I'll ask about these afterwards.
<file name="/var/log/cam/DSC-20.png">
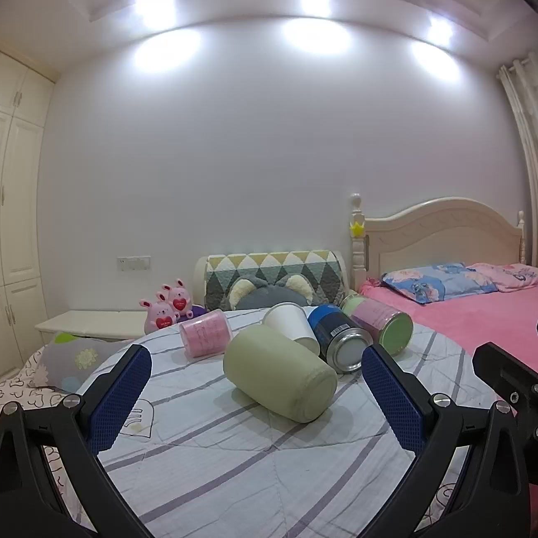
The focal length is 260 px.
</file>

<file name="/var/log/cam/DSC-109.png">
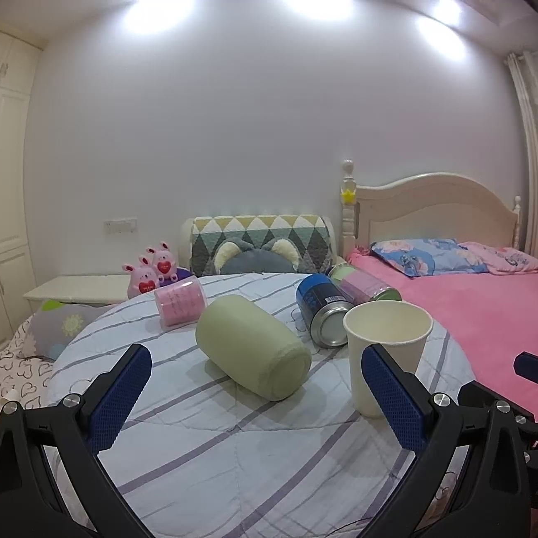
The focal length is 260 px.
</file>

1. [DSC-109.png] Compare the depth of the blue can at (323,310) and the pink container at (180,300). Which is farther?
The pink container, it's more distant.
